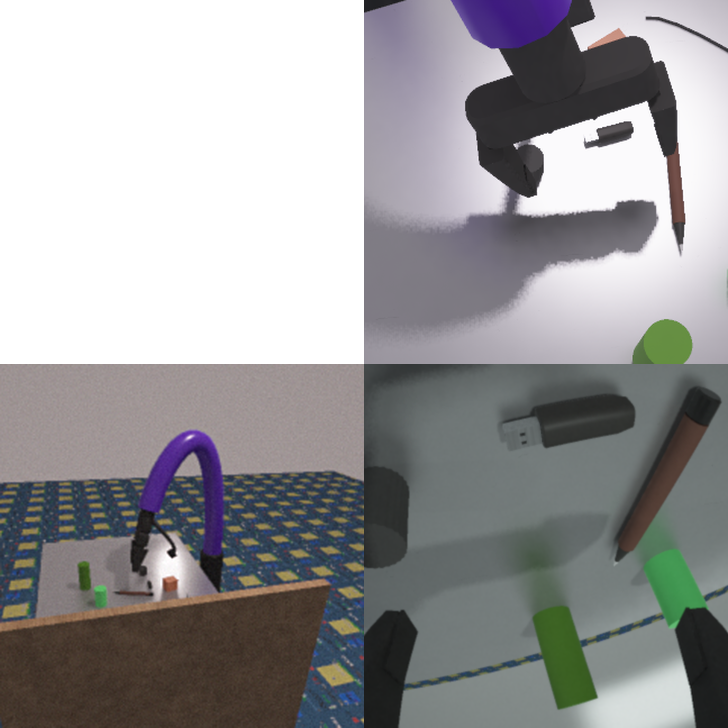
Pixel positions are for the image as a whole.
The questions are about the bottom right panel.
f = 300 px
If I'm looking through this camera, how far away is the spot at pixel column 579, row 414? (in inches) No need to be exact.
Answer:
4 in
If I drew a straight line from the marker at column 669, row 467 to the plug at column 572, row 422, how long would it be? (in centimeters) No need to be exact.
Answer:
6 cm
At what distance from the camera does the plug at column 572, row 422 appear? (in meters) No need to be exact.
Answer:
0.09 m
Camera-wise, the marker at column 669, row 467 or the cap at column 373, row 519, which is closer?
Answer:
The cap
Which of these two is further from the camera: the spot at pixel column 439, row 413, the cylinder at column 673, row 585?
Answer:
The cylinder at column 673, row 585
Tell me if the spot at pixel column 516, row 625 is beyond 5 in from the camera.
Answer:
Yep
